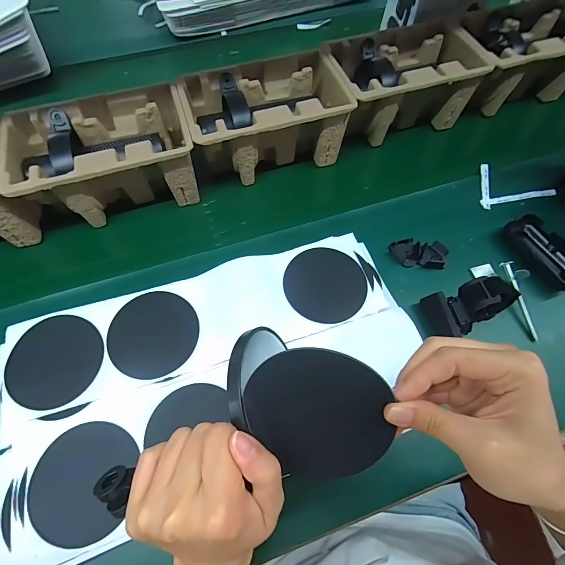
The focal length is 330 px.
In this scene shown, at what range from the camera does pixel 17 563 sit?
10.85 inches

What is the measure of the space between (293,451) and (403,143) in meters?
0.562

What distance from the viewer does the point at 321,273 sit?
0.399 meters

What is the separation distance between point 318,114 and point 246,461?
41.8 centimetres

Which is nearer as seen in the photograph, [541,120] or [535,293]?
[535,293]

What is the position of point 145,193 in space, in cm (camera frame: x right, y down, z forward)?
(-20.3, -13.1, 49.3)

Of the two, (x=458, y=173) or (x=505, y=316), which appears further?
(x=458, y=173)

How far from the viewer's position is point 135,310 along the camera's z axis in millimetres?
369

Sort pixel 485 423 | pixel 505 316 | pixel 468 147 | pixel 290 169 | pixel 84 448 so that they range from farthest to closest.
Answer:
pixel 468 147 > pixel 290 169 > pixel 505 316 > pixel 84 448 > pixel 485 423

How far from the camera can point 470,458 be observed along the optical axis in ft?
0.601

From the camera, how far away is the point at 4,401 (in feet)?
1.069

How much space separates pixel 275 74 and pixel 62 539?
611 millimetres

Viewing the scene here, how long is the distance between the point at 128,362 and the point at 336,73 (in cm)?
47.3

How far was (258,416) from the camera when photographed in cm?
20.5

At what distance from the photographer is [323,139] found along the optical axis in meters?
0.494

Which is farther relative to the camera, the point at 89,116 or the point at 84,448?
the point at 89,116

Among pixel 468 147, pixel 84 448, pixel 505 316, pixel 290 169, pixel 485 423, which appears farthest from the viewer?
pixel 468 147

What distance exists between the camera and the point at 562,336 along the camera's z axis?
41.3 cm

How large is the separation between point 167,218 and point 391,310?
0.364m

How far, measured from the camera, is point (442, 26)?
21.46 inches

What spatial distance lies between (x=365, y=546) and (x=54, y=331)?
41.5 centimetres

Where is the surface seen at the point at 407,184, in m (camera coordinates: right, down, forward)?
(0.246, -0.193, 0.655)

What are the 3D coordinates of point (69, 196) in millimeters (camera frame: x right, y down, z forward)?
(-266, -108, 417)
